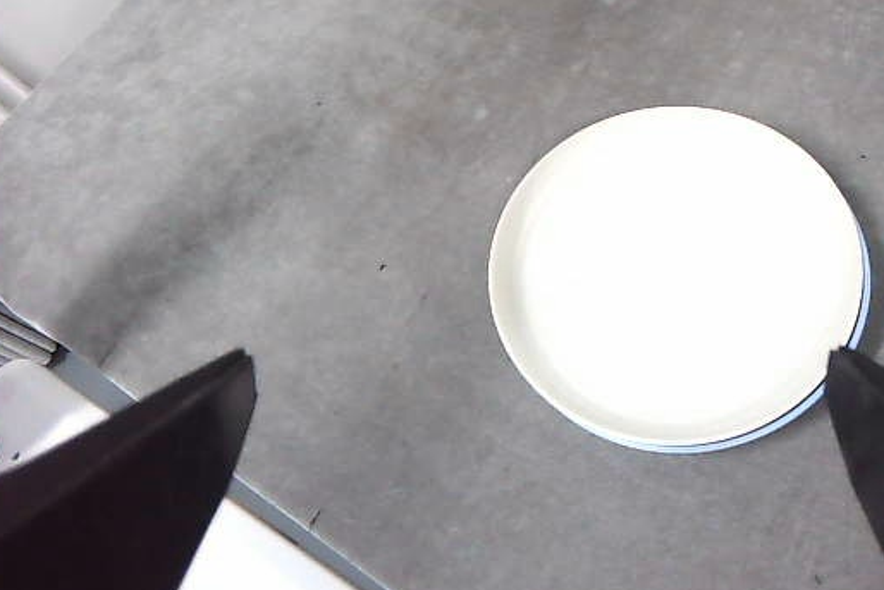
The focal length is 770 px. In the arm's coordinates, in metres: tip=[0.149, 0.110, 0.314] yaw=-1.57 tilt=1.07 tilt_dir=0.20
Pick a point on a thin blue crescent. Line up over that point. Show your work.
Thin blue crescent: pixel (865, 288)
Going straight down, the gripper lands: below the picture
Error right in the picture ≈ 0.081 m
Error up in the picture ≈ 0.156 m
Picture right, in the arm's axes = (cos(yaw), sin(yaw)) = (cos(-1.57), sin(-1.57)) = (0.001, -1.000)
Picture up, in the arm's axes = (-sin(yaw), cos(yaw)) = (1.000, 0.001)
Move = error right × picture right + error up × picture up = 0.081 × (0.001, -1.000) + 0.156 × (1.000, 0.001) = (0.156, -0.081) m
New position = tip + move = (0.149, 0.110) + (0.156, -0.081) = (0.305, 0.029) m
Length of the move = √(0.156² + (-0.081)²) = 0.176 m
Lined up before moving (within 0.02 m)? 0.176 ≥ 0.02, so no
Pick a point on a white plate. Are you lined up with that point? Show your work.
White plate: pixel (680, 272)
Going straight down, the gripper lands: below the picture
Error right in the picture ≈ -0.013 m
Error up in the picture ≈ 0.185 m
Picture right, in the arm's axes = (cos(yaw), sin(yaw)) = (cos(-1.57), sin(-1.57)) = (0.001, -1.000)
Picture up, in the arm's axes = (-sin(yaw), cos(yaw)) = (1.000, 0.001)
Move = error right × picture right + error up × picture up = -0.013 × (0.001, -1.000) + 0.185 × (1.000, 0.001) = (0.185, 0.013) m
New position = tip + move = (0.149, 0.110) + (0.185, 0.013) = (0.334, 0.123) m
Length of the move = √(0.185² + 0.013²) = 0.185 m
Lined up (within 0.02 m)? 0.185 ≥ 0.02, so no
